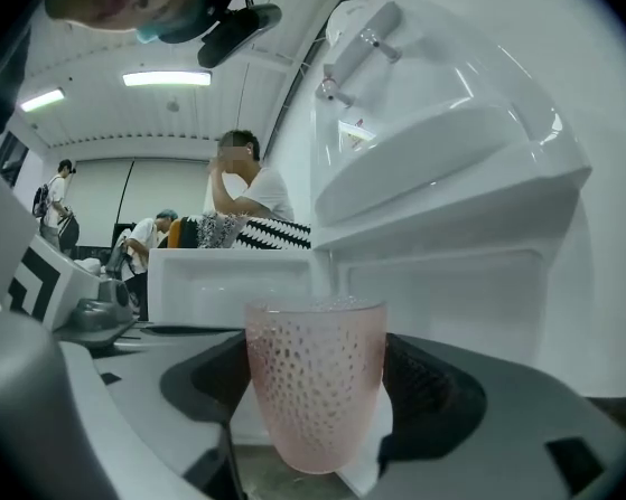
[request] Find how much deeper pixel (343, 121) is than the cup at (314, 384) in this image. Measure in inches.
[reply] around 8.8in
